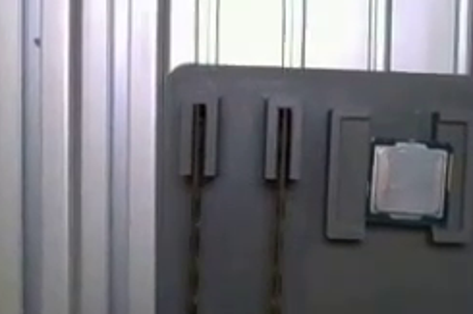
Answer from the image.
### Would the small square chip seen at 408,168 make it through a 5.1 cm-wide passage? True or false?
True.

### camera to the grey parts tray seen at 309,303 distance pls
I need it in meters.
About 0.344 m.

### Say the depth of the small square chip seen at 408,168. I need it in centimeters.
About 33.0 cm.

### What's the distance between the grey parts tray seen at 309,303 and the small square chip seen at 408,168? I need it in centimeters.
About 7.4 cm.

